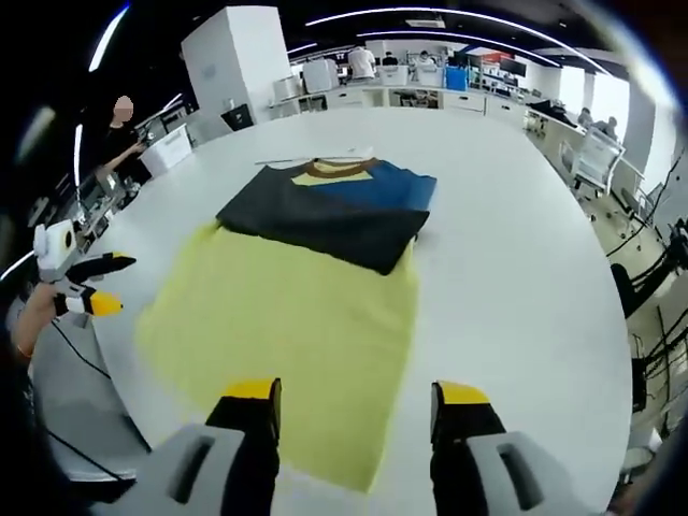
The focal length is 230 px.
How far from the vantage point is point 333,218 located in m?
0.271

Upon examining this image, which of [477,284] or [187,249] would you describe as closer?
[477,284]

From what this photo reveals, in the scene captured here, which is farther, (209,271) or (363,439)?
(209,271)

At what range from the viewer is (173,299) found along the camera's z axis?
240 mm

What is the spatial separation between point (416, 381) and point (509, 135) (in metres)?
0.750

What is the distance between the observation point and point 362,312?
0.636ft

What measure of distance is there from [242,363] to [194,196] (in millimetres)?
522

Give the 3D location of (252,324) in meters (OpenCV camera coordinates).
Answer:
(-0.098, 0.046, 0.202)

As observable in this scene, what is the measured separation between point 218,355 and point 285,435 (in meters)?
0.103

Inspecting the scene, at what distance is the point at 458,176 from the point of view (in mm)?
320

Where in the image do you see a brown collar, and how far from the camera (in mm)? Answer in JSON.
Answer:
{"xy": [333, 168], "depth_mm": 377}

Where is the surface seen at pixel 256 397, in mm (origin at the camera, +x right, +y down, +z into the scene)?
(-39, 49, 77)

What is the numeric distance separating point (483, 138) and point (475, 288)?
0.521 metres

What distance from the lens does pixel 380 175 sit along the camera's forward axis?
0.335m

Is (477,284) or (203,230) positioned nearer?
(477,284)

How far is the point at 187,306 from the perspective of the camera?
228 mm

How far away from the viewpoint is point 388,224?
24.2 centimetres

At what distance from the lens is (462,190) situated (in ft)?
0.963
